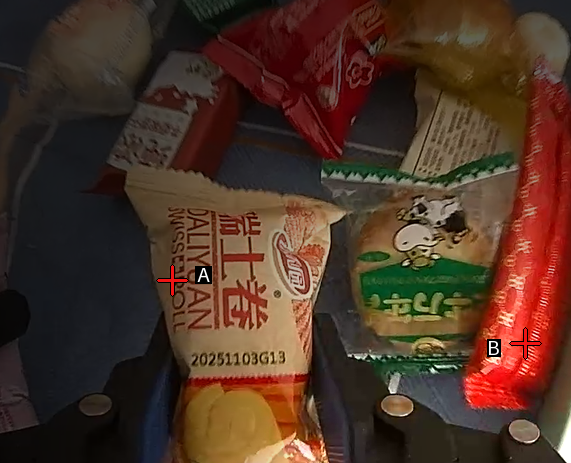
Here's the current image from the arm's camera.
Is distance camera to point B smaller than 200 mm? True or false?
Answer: True.
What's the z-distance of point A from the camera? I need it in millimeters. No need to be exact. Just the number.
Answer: 97
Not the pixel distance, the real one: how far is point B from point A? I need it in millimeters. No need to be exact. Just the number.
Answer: 110
